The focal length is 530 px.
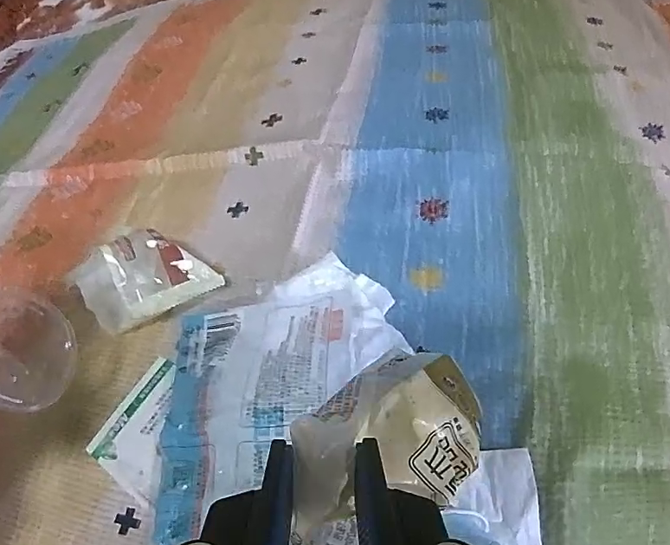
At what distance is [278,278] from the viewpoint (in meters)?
0.342

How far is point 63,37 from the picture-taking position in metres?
0.784

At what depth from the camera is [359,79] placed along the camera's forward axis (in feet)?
1.582

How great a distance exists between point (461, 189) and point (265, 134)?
0.594 ft

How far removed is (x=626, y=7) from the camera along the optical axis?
1.776 ft

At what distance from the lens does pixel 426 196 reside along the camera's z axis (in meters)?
0.367

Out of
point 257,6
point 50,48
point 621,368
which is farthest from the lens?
point 50,48

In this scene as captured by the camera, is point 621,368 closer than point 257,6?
Yes

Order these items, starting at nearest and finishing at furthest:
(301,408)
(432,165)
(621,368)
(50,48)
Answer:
(301,408) → (621,368) → (432,165) → (50,48)

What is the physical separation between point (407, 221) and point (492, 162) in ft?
0.288

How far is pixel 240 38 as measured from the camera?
0.596 metres

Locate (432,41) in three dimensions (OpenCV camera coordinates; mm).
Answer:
(102, -244, 516)

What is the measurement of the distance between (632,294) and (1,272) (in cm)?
49.0

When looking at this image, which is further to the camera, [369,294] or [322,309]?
[369,294]

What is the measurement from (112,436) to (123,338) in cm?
9.1

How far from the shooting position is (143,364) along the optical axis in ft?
1.042

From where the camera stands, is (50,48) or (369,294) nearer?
(369,294)

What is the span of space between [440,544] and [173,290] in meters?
0.273

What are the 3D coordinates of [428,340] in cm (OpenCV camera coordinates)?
(5.2, 3.7, 29.5)

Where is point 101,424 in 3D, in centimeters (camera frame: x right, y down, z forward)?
(-14.2, 9.0, 29.1)

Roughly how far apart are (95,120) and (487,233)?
445 millimetres

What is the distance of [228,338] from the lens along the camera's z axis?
27.6cm

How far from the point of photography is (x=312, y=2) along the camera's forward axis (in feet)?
2.074
